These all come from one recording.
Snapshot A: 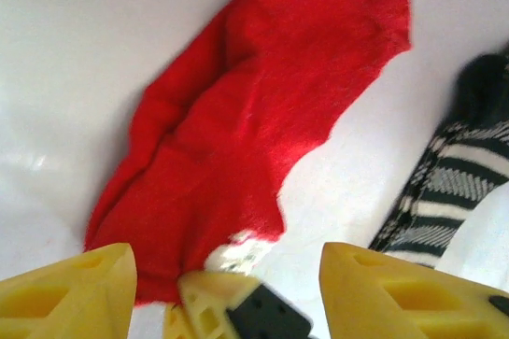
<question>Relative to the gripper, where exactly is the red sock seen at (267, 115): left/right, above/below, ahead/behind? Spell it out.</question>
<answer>Nineteen millimetres to the right, three millimetres up and eighty-four millimetres forward.</answer>
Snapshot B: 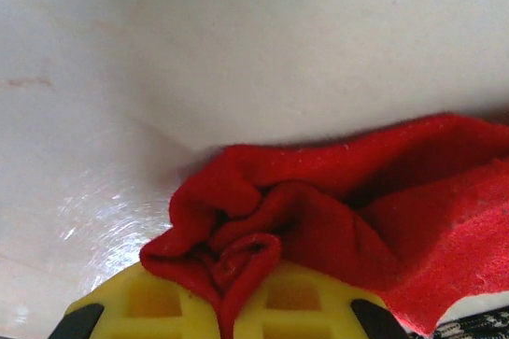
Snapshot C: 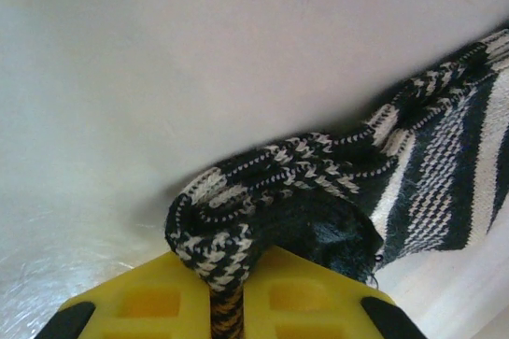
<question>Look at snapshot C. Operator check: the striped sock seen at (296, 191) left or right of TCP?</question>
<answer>Right.</answer>
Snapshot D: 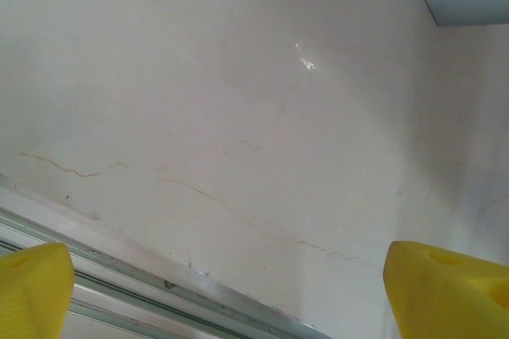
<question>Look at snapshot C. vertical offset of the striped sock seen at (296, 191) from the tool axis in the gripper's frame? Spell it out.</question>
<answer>Twenty-five millimetres up.</answer>
